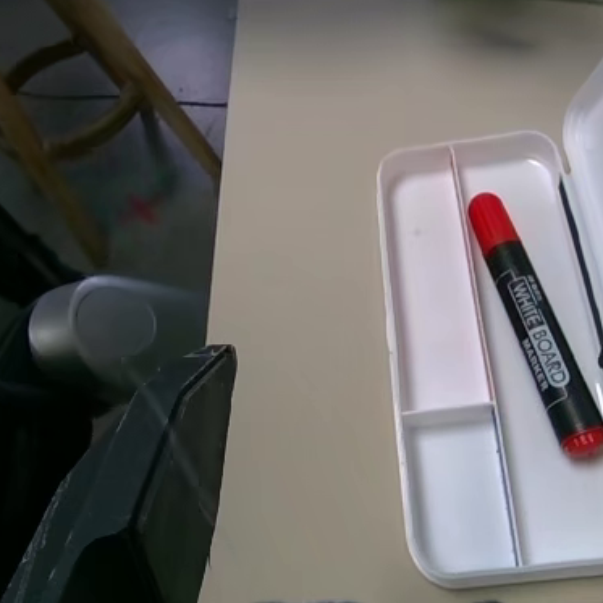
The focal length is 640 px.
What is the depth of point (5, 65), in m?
1.623
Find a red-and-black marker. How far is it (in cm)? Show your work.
Position in the image: (571, 411)
Endpoints: (517, 332), (554, 316)
Span in the image = √((554 − 517)² + (332 − 316)²) = 40 px
True span ≈ 1.6 cm
Distance = focal length × true span / span in the image = 640 × 1.6 / 40 = 25.6 cm
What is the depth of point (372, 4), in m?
0.385
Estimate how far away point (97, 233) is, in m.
1.318
